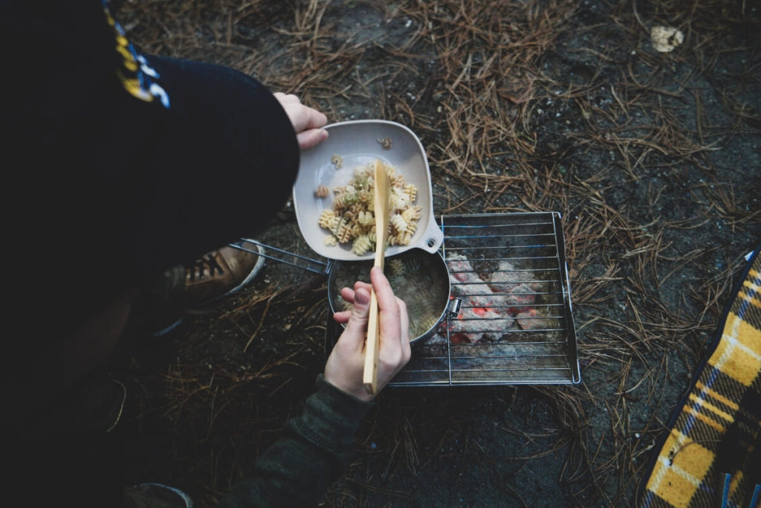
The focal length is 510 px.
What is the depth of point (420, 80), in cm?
89.8
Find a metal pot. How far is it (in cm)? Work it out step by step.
Position in the image: (406, 285)
Edge pixels: (329, 271), (458, 300)
Size in pixels = sqrt((458 - 329)^2 + (300 - 271)^2) = 132 px
Real size ≈ 17.8 cm
Depth = focal length * real size / size in pixels = 510 * 17.8 / 132 = 68.8 cm
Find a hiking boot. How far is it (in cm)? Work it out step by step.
Position in the image: (195, 288)
Edge pixels: (134, 320), (263, 248)
Size in pixels = sqrt((263 - 134)^2 + (320 - 248)^2) = 148 px
Real size ≈ 22.8 cm
Depth = focal length * real size / size in pixels = 510 * 22.8 / 148 = 78.6 cm
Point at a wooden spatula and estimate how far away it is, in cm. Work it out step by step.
Position in the image: (380, 255)
Edge pixels: (369, 392), (383, 166)
Size in pixels = sqrt((383 - 369)^2 + (392 - 166)^2) = 226 px
Real size ≈ 26.0 cm
Depth = focal length * real size / size in pixels = 510 * 26.0 / 226 = 58.7 cm
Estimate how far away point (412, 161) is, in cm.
69.7
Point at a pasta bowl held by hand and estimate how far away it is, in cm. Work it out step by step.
Position in the image: (343, 175)
Edge pixels: (293, 195), (430, 184)
Size in pixels = sqrt((430 - 293)^2 + (195 - 184)^2) = 137 px
Real size ≈ 18.7 cm
Depth = focal length * real size / size in pixels = 510 * 18.7 / 137 = 69.6 cm
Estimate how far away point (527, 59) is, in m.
0.883
